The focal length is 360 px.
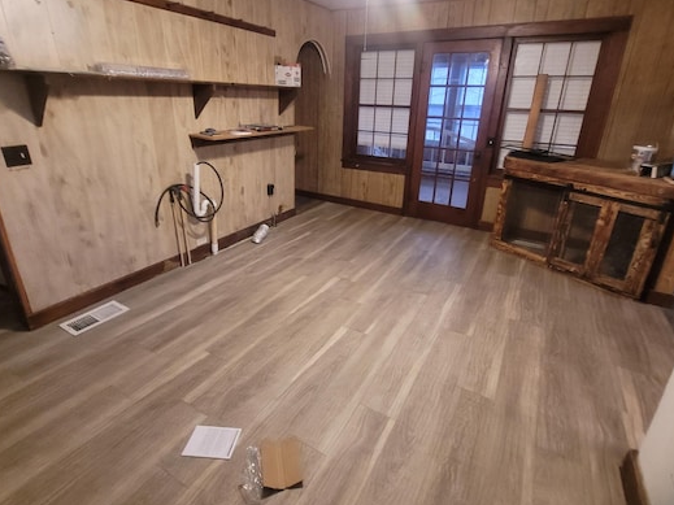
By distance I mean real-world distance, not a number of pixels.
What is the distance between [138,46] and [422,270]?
2.85m

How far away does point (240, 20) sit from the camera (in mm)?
3177

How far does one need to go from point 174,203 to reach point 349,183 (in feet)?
8.94

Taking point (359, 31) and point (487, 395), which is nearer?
point (487, 395)

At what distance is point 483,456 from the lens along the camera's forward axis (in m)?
1.58

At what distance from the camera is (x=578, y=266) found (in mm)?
3190

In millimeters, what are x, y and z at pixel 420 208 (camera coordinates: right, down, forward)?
(1081, -584, 4746)

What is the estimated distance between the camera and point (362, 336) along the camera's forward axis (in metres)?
2.32

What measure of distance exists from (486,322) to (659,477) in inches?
50.1

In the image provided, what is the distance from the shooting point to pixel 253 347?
85.4 inches

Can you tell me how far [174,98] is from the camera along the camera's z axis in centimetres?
277

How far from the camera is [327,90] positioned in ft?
16.0

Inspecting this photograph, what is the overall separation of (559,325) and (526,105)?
8.24 feet

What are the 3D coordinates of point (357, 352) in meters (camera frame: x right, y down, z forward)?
(0.12, 0.60, 2.18)

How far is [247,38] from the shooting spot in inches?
130

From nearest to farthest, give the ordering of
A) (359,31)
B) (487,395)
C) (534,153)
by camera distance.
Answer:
(487,395) → (534,153) → (359,31)

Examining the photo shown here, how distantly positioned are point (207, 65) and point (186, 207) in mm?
1219

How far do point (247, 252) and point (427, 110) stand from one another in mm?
2737

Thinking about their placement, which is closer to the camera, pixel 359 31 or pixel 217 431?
pixel 217 431

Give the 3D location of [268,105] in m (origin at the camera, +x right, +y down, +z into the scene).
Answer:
(-0.75, -1.59, 3.80)

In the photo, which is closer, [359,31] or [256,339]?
[256,339]

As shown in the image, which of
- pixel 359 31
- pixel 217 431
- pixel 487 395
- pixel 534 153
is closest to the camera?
pixel 217 431

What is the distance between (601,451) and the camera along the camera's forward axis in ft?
5.35
